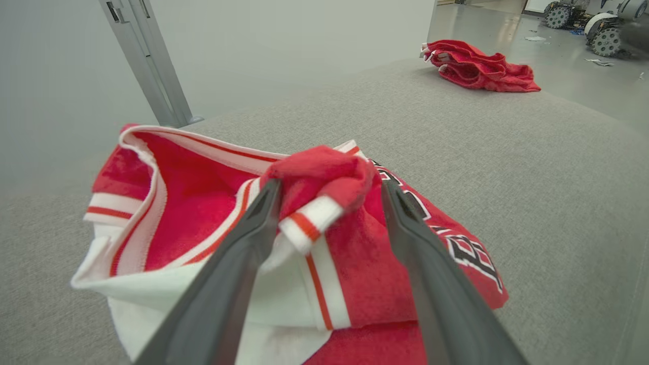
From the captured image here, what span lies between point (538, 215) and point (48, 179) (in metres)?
0.51

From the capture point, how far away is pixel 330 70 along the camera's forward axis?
2.682 ft

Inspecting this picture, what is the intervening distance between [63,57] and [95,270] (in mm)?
562

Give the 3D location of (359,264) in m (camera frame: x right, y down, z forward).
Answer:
(0.018, 0.047, 0.129)

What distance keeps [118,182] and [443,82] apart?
0.47 m

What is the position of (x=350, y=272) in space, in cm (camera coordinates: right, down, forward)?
(1.4, 5.1, 12.8)

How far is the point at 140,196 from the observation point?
0.450 ft

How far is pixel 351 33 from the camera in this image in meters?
0.79

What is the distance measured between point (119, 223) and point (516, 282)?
0.849ft

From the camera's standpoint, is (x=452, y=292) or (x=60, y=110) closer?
(x=452, y=292)

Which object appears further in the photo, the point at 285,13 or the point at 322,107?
the point at 285,13

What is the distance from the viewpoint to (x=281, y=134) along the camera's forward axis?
0.31 meters

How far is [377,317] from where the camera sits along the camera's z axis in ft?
0.40

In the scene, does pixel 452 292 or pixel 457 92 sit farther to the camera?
pixel 457 92

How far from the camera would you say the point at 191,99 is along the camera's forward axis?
1.991ft

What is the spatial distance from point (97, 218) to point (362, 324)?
0.481 ft

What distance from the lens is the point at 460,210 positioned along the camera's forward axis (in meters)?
0.22

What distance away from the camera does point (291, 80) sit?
2.453 ft

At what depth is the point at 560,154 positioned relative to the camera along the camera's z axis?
28.6 centimetres

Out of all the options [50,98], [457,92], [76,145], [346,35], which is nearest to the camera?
[457,92]

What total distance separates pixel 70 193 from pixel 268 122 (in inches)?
8.85

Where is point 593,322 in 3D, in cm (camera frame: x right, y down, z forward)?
(19.2, 10.6, 16.2)

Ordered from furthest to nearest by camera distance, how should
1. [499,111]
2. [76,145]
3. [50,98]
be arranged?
[76,145] → [50,98] → [499,111]
